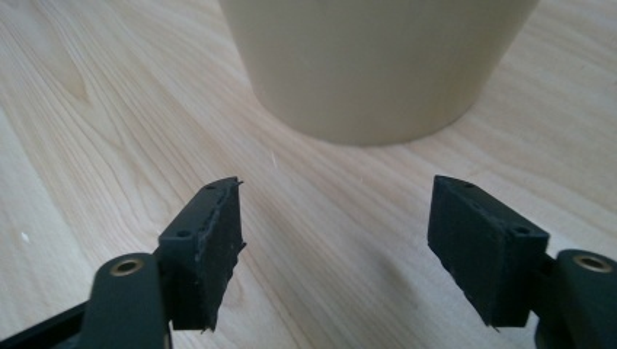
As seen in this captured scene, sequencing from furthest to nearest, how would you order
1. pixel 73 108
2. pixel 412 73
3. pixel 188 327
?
pixel 73 108 → pixel 412 73 → pixel 188 327

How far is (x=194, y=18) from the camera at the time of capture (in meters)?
0.218

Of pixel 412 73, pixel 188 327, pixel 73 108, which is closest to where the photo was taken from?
pixel 188 327

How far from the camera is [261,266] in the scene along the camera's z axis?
126mm

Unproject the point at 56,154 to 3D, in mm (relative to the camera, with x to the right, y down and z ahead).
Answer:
(-131, -10, 163)

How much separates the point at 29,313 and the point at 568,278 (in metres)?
0.172

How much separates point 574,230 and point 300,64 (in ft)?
0.412

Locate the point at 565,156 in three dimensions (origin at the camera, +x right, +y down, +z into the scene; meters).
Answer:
(0.116, -0.008, 0.141)

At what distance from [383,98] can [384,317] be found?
82mm

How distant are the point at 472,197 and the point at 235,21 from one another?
0.108 metres

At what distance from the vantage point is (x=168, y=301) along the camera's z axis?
0.204 ft

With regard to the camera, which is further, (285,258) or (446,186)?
(285,258)

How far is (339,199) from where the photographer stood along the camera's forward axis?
0.139 m

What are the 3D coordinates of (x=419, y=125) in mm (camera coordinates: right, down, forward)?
(50, -22, 143)

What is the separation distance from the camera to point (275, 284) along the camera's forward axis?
122mm

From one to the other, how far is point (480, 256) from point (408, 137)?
0.083 m

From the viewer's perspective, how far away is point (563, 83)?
0.163 m

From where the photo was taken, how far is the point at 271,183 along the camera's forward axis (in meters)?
0.145

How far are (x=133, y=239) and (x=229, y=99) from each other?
8.6 centimetres

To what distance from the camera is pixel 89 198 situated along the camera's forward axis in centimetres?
14.8

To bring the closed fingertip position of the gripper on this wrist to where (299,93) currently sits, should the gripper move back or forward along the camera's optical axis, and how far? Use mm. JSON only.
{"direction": "forward", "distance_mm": 22}

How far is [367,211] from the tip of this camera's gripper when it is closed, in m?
0.030

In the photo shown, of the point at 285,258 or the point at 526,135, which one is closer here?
the point at 285,258

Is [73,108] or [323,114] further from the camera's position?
[73,108]

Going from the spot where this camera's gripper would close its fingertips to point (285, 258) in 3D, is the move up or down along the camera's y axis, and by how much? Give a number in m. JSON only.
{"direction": "down", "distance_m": 0.027}

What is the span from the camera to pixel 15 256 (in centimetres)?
13.5

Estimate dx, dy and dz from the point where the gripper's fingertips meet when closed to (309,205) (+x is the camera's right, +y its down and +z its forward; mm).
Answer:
(-8, 7, 26)
